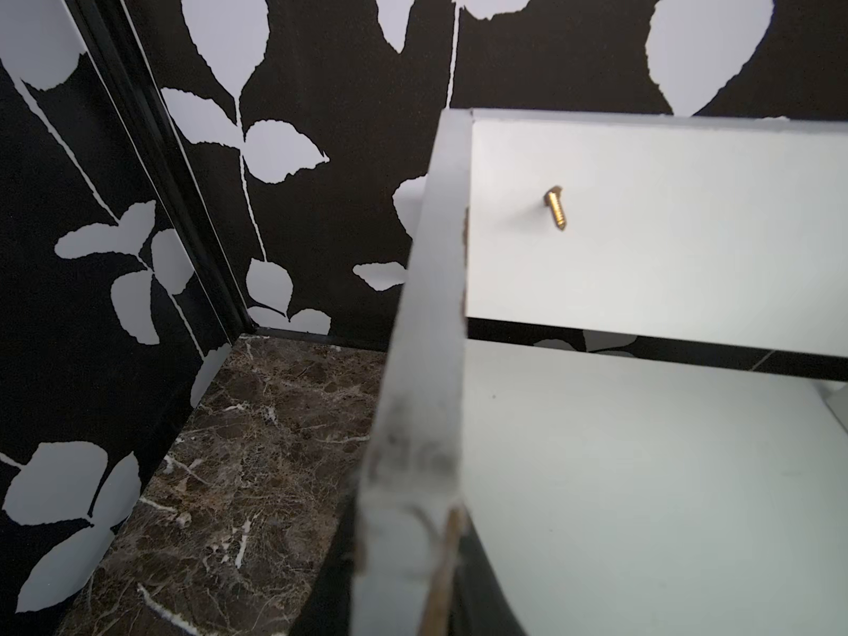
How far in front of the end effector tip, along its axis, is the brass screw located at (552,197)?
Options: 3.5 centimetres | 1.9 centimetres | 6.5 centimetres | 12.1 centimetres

6.5 centimetres

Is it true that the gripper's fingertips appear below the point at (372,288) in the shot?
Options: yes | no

yes

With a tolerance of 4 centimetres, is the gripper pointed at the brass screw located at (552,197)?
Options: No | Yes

No

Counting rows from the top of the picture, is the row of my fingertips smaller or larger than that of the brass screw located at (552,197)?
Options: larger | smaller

larger

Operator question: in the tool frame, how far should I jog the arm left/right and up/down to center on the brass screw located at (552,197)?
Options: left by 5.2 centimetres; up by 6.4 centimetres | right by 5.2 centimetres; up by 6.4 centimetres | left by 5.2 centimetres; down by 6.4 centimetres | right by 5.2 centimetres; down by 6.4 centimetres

right by 5.2 centimetres; up by 6.4 centimetres

